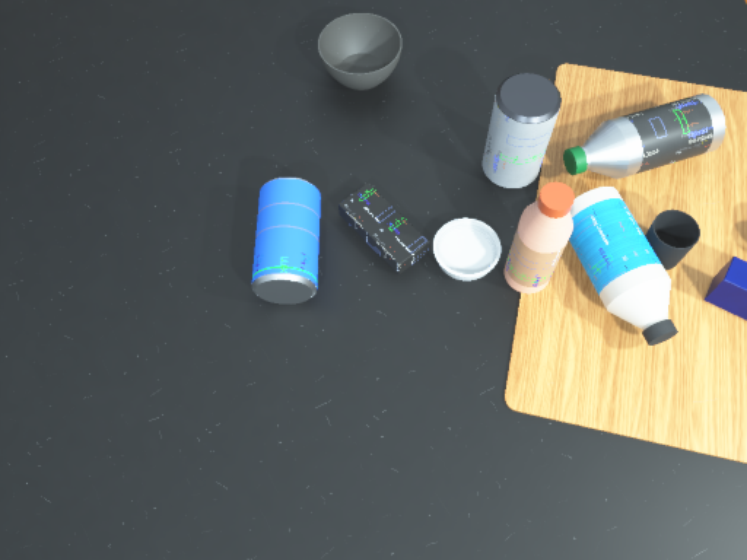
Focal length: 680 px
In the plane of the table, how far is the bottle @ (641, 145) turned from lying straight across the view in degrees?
18

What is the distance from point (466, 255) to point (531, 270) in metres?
0.089

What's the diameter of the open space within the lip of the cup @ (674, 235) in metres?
0.045

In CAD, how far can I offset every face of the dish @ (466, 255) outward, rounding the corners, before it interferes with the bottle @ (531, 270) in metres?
0.008

